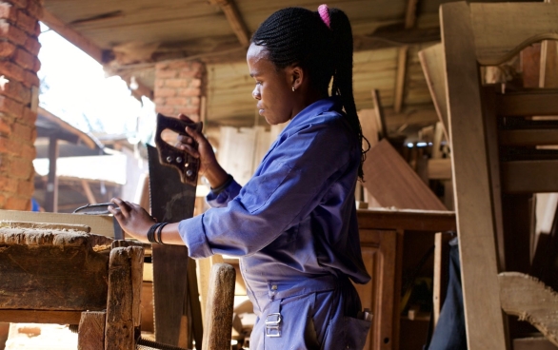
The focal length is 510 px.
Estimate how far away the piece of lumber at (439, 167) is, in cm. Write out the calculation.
Edge pixels: (427, 170), (451, 170)
Actual span ≈ 22.9 cm
Apparent span = 451 - 427 = 24 px
Distance from the camera = focal length × actual span / apparent span = 510 × 22.9 / 24 = 486.6 cm
